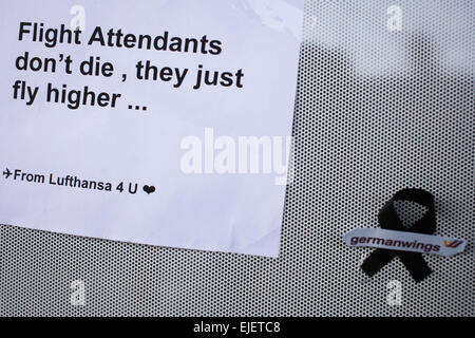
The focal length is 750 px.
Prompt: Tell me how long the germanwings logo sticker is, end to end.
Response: About 8.2cm

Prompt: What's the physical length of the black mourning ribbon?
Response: About 6.7cm

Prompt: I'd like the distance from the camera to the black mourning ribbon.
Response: About 50.4cm

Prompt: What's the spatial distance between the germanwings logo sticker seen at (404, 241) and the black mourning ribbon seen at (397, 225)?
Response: About 1.2cm

